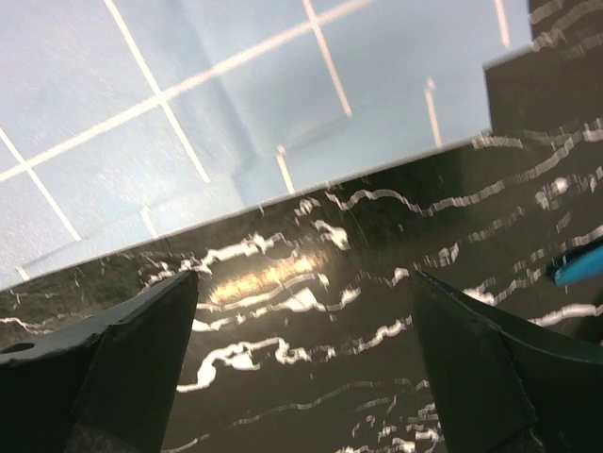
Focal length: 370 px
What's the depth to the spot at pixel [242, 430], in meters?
approximately 0.273 m
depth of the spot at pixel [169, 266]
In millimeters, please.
approximately 220 mm
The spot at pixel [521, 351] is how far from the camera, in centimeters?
approximately 7.3 cm
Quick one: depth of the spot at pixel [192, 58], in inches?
approximately 6.9 in
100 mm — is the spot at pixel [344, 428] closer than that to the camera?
no
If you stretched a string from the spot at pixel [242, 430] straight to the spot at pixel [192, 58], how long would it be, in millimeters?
approximately 251 mm
